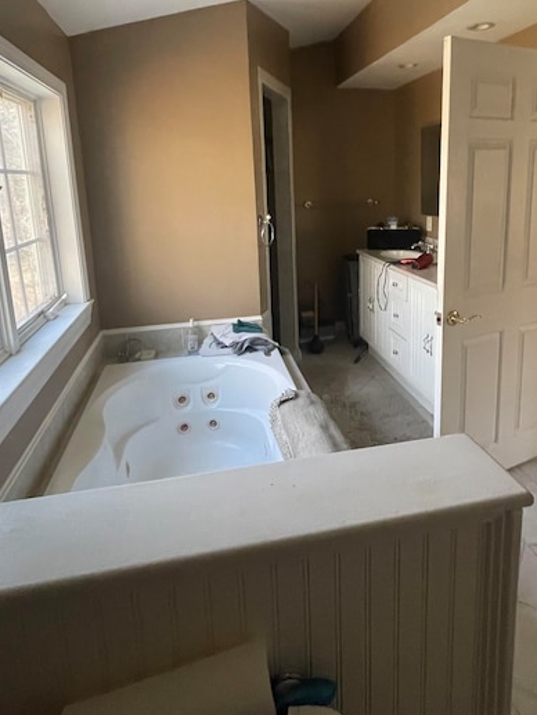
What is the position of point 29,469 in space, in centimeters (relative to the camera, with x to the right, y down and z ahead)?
(-76, 33, 169)

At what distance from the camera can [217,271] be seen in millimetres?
2767

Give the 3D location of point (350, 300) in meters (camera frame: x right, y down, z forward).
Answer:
(0.74, -0.54, 4.13)

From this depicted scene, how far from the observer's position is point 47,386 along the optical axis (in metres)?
1.88

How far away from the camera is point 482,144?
1.72 m

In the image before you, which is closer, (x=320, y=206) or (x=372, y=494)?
(x=372, y=494)

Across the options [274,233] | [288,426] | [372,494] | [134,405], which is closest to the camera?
[372,494]

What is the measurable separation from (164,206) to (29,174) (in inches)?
28.9

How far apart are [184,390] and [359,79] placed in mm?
2774

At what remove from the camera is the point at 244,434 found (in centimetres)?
262

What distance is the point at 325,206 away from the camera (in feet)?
13.5

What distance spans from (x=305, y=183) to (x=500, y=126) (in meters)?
2.47

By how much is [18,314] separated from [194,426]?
42.2 inches

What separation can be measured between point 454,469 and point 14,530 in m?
0.60

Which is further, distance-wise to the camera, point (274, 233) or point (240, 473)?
point (274, 233)

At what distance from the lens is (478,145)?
5.62ft

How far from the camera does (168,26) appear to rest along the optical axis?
229 centimetres

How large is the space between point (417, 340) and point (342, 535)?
2.52 m

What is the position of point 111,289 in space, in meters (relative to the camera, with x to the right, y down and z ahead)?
(-0.89, -0.42, 2.75)

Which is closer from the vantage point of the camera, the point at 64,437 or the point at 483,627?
the point at 483,627

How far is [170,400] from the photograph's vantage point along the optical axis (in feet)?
8.55

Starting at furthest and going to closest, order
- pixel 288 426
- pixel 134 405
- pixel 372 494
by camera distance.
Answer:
pixel 134 405, pixel 288 426, pixel 372 494

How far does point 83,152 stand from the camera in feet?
8.00
